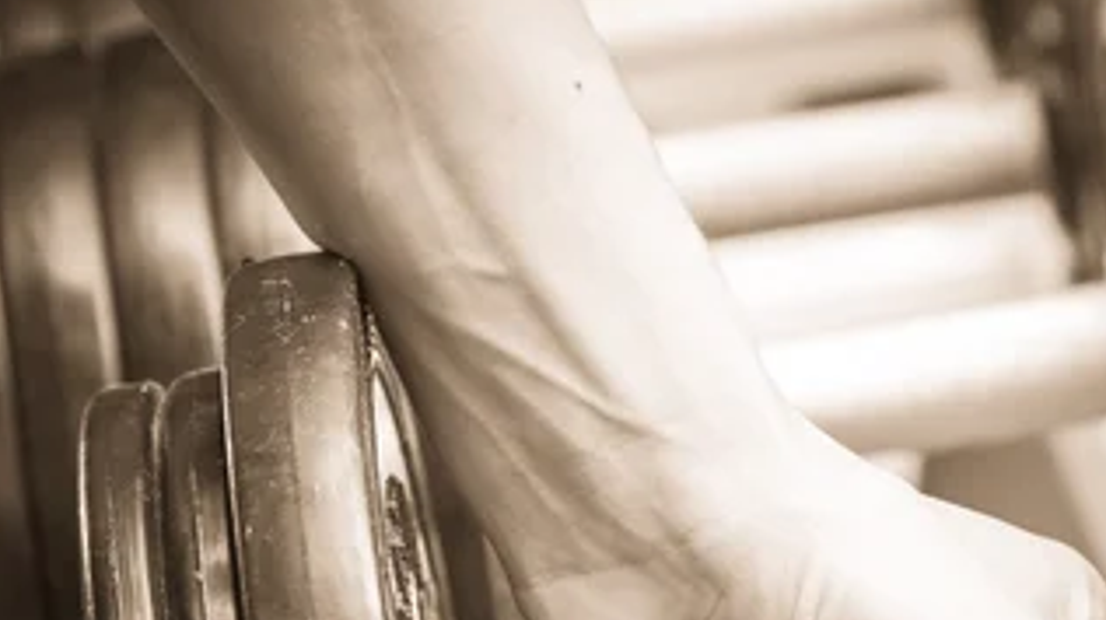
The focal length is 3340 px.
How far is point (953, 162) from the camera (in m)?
0.908
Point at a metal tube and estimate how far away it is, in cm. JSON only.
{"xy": [859, 159], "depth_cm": 90.0}
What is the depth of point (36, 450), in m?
0.777
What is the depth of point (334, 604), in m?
0.550
